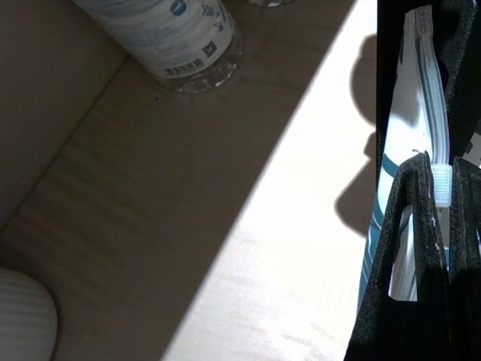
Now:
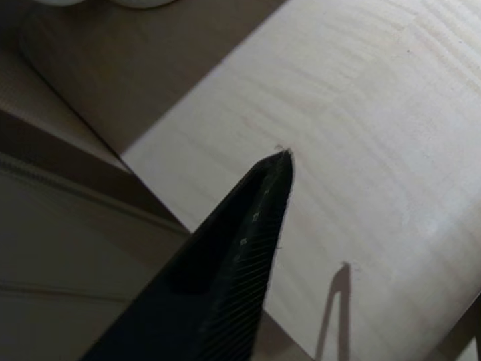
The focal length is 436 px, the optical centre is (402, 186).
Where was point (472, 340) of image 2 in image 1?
out of view
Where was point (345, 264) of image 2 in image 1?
out of view
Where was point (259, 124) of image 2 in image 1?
out of view
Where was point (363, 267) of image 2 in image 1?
out of view
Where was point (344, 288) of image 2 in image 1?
out of view
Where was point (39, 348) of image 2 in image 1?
out of view
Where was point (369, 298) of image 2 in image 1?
out of view
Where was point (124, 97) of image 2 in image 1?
out of view
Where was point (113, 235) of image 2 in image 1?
out of view
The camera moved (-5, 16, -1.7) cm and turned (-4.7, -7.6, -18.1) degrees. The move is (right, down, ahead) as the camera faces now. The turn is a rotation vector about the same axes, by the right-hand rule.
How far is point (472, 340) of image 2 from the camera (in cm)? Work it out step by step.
Same point in image 1: out of view, so can't triangulate
Estimated depth ≈ 91.2 cm
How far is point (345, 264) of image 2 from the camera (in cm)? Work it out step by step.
Same point in image 1: out of view, so can't triangulate
Estimated depth ≈ 22.5 cm
